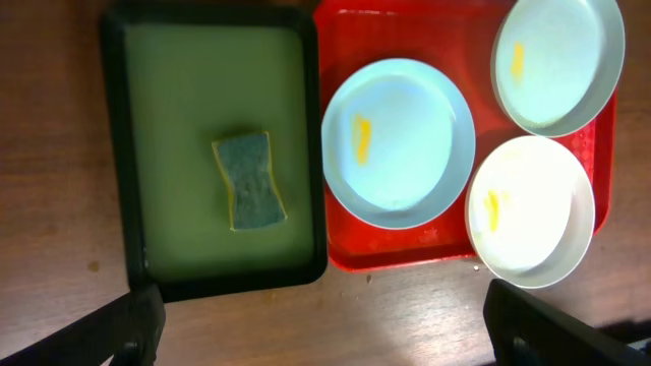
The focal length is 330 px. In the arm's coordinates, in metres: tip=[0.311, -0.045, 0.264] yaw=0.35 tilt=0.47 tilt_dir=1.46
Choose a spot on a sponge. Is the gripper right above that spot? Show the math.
Sponge: at (242, 151)
Where the gripper would land: (273, 207)
Gap right in the picture ~ -0.030 m
Gap up in the picture ~ 0.055 m
Picture right, in the arm's axes = (cos(yaw), sin(yaw)) = (cos(0.35), sin(0.35)) = (0.939, 0.343)
Picture up, in the arm's axes = (-sin(yaw), cos(yaw)) = (-0.343, 0.939)
Move = gap right * picture right + gap up * picture up = -0.030 * (0.939, 0.343) + 0.055 * (-0.343, 0.939) = (-0.047, 0.041) m
New position = tip + move = (0.311, -0.045) + (-0.047, 0.041) = (0.264, -0.004) m
Distance to move = sqrt((-0.047)**2 + 0.041**2) = 0.062 m
Lined up (within 0.02 m)? 0.062 >= 0.02, so no
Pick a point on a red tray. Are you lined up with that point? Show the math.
Red tray: at (439, 32)
Where the gripper would land: (273, 207)
Gap right in the picture ~ 0.199 m
Gap up in the picture ~ 0.204 m
Picture right, in the arm's axes = (cos(yaw), sin(yaw)) = (cos(0.35), sin(0.35)) = (0.939, 0.343)
Picture up, in the arm's axes = (-sin(yaw), cos(yaw)) = (-0.343, 0.939)
Move = gap right * picture right + gap up * picture up = 0.199 * (0.939, 0.343) + 0.204 * (-0.343, 0.939) = (0.117, 0.260) m
New position = tip + move = (0.311, -0.045) + (0.117, 0.260) = (0.428, 0.215) m
Distance to move = sqrt(0.117**2 + 0.260**2) = 0.285 m
Lined up (within 0.02 m)? 0.285 >= 0.02, so no
